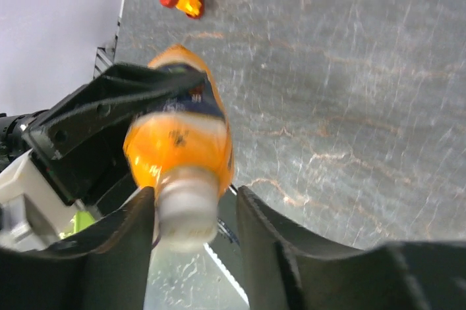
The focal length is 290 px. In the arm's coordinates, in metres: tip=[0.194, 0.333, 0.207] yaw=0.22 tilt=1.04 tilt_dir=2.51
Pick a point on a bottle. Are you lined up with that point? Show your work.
Bottle: at (178, 149)
Going straight down, the gripper lands at: (223, 183)
Gap right in the picture ≈ -0.010 m
Gap up in the picture ≈ 0.022 m
Picture right, in the arm's axes = (cos(yaw), sin(yaw)) = (cos(0.22), sin(0.22)) = (0.976, 0.218)
Picture up, in the arm's axes = (-sin(yaw), cos(yaw)) = (-0.218, 0.976)
Move = gap right × picture right + gap up × picture up = -0.010 × (0.976, 0.218) + 0.022 × (-0.218, 0.976) = (-0.015, 0.019) m
Goal = tip + move = (0.194, 0.333) + (-0.015, 0.019) = (0.179, 0.352) m
Distance to move = √((-0.015)² + 0.019²) = 0.024 m
Lined up (within 0.02 m)? 0.024 ≥ 0.02, so no
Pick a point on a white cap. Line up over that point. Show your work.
White cap: at (187, 197)
Going straight down, the gripper lands at: (223, 183)
Gap right in the picture ≈ 0.011 m (as if seen from straight overhead; perspective puts the point's pixel left of the landing spot)
Gap up in the picture ≈ 0.003 m
Picture right, in the arm's axes = (cos(yaw), sin(yaw)) = (cos(0.22), sin(0.22)) = (0.976, 0.218)
Picture up, in the arm's axes = (-sin(yaw), cos(yaw)) = (-0.218, 0.976)
Move = gap right × picture right + gap up × picture up = 0.011 × (0.976, 0.218) + 0.003 × (-0.218, 0.976) = (0.010, 0.005) m
Goal = tip + move = (0.194, 0.333) + (0.010, 0.005) = (0.204, 0.338) m
Distance to move = √(0.010² + 0.005²) = 0.011 m
Lined up already (within 0.02 m)? 0.011 < 0.02, so yes
